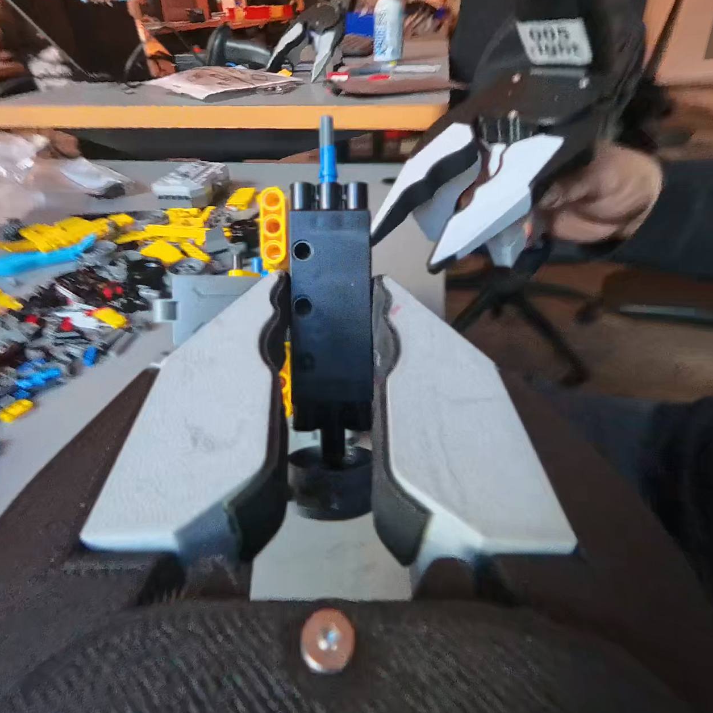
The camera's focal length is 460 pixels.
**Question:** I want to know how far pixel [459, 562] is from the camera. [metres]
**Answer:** 0.064 metres.

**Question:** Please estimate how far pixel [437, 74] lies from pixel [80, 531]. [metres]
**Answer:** 0.969 metres.

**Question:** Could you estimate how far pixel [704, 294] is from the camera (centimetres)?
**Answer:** 41.5 centimetres.

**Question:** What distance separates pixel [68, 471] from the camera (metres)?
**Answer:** 0.072 metres.

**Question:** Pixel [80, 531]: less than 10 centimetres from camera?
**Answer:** Yep.

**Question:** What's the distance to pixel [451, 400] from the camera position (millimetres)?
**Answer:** 89 millimetres.

